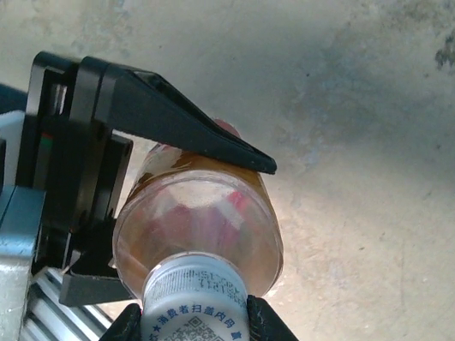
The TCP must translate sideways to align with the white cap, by 3 millimeters to the left.
